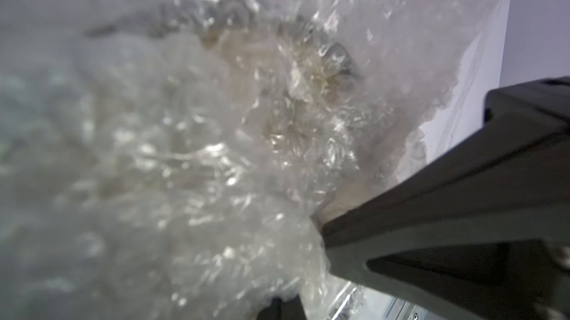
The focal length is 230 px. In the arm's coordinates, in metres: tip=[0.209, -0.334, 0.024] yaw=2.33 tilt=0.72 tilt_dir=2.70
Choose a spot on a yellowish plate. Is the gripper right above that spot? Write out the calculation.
Yellowish plate: at (293, 118)
Where the gripper would land: (278, 283)
Offset right in the picture ≈ 0.005 m
Offset up in the picture ≈ 0.066 m
Picture right, in the arm's axes = (cos(yaw), sin(yaw)) = (cos(2.33), sin(2.33)) = (-0.688, 0.725)
Picture up, in the arm's axes = (-sin(yaw), cos(yaw)) = (-0.725, -0.688)
Move = offset right · picture right + offset up · picture up = 0.005 · (-0.688, 0.725) + 0.066 · (-0.725, -0.688) = (-0.051, -0.042) m
New position = tip + move = (0.209, -0.334) + (-0.051, -0.042) = (0.158, -0.376) m
Distance to move = √((-0.051)² + (-0.042)²) = 0.066 m
Lined up (within 0.02 m)? 0.066 ≥ 0.02, so no
